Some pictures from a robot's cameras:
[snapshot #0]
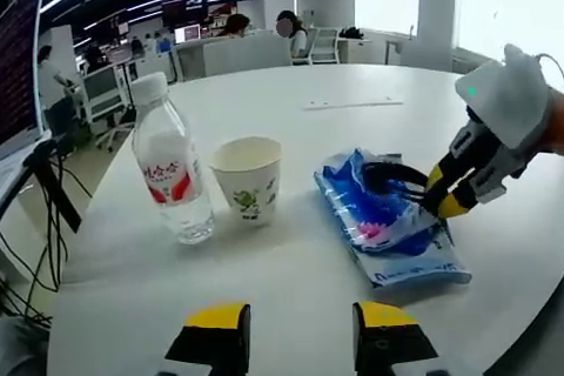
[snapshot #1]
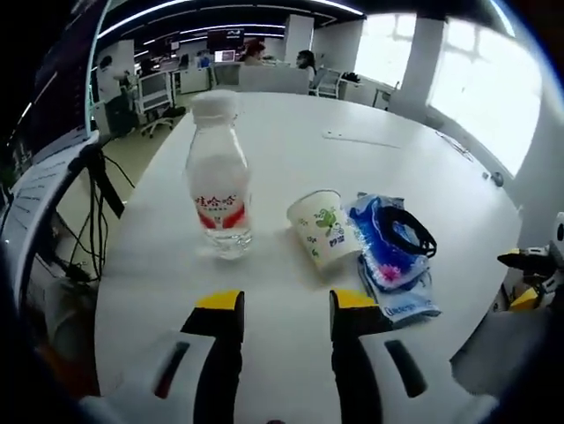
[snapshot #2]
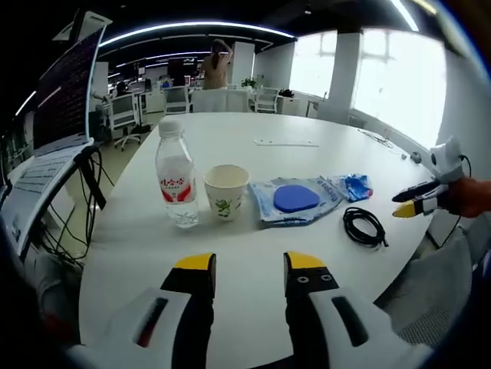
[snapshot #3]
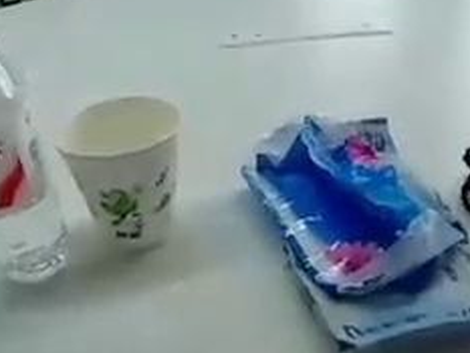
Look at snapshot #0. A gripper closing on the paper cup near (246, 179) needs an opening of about 63 millimetres.
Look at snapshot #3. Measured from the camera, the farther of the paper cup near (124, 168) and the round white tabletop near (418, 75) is the round white tabletop.
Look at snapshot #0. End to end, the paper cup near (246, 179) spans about 89 millimetres.
